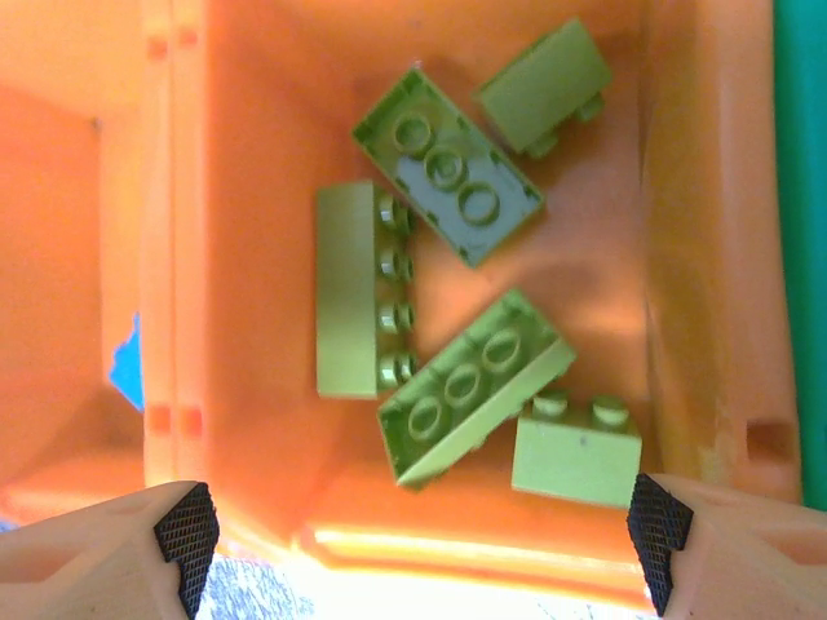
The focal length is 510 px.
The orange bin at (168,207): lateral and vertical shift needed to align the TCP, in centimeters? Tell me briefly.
Approximately 5.8 cm to the left and 4.4 cm up.
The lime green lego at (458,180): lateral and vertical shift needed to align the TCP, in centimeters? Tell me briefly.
Approximately 1.2 cm to the right and 4.1 cm up.
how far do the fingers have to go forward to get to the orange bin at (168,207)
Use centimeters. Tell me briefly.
Still 4.5 cm.
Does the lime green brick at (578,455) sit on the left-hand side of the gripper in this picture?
No
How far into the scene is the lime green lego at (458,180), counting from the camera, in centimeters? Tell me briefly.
About 16.0 cm.
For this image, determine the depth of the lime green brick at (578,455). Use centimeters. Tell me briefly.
About 13.1 cm from the camera.
